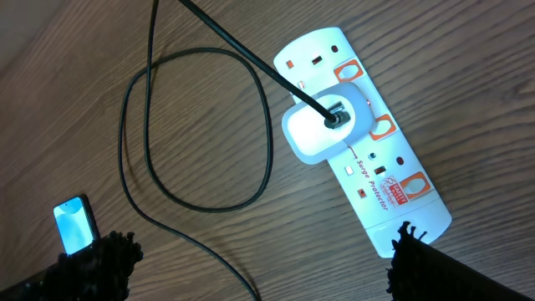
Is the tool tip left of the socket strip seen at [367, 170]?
yes

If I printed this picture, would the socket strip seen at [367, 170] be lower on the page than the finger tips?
no

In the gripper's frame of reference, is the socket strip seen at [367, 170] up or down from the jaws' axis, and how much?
4.0 cm down

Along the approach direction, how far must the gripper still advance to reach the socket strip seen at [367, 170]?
12.9 cm

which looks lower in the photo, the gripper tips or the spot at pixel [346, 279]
the spot at pixel [346, 279]

